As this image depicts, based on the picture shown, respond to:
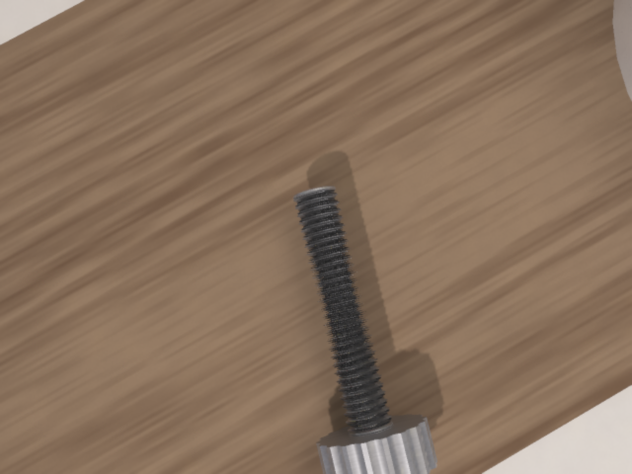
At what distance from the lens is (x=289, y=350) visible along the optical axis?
0.261 metres

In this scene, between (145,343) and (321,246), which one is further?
(145,343)

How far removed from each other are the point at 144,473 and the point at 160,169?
0.368 ft

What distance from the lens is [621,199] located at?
0.878 ft

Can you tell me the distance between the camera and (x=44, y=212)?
26.6 cm

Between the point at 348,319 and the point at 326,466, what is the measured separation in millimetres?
49

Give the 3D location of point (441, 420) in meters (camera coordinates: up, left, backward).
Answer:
(-0.067, -0.046, -0.259)

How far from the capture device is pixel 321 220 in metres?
0.240

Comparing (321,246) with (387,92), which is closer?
(321,246)

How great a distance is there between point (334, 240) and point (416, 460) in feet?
0.252

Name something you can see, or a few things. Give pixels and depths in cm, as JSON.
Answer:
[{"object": "bolt", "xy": [355, 362], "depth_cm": 23.7}]

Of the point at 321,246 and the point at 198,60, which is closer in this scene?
the point at 321,246

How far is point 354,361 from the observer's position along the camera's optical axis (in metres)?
0.236

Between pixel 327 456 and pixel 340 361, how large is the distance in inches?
1.22

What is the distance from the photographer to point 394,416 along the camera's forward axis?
0.255 metres

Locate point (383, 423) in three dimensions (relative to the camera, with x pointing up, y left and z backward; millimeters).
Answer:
(-62, -22, -234)

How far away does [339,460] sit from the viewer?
0.226m

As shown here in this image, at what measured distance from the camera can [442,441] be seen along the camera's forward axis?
0.848 ft
